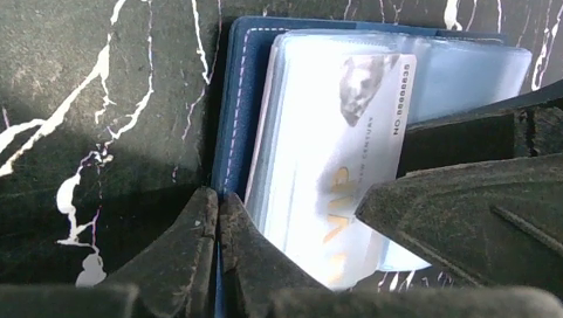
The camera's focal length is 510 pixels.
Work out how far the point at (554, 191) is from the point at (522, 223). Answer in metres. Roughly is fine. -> approx. 0.01 metres
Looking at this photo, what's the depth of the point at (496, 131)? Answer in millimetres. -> approx. 186 millimetres
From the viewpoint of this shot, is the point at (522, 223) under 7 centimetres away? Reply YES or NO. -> NO
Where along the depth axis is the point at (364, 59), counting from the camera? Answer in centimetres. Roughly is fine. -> approx. 16 centimetres
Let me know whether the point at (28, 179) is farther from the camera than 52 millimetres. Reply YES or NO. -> YES
